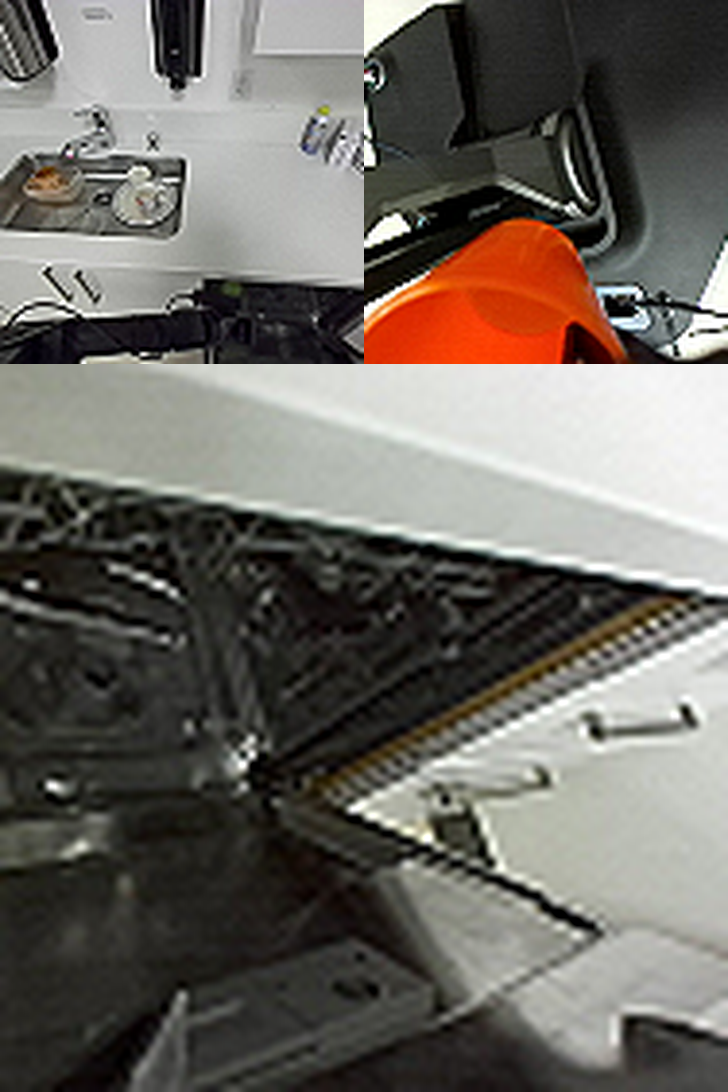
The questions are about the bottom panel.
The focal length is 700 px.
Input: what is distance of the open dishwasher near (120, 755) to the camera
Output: 0.878 meters.
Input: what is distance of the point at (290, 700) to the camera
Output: 0.913 meters.
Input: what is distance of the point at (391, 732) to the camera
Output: 0.799 meters.
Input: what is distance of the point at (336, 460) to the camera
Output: 0.185 meters.
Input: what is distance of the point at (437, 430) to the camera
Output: 0.197 meters.
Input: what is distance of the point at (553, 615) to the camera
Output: 0.643 meters.
